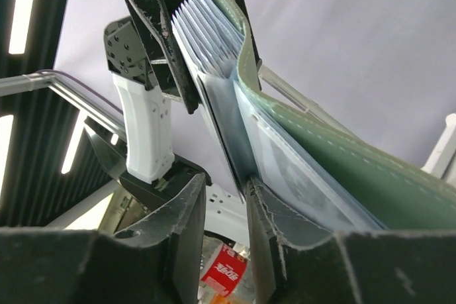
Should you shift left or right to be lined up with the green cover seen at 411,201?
Right.

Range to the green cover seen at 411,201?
10.0 cm.

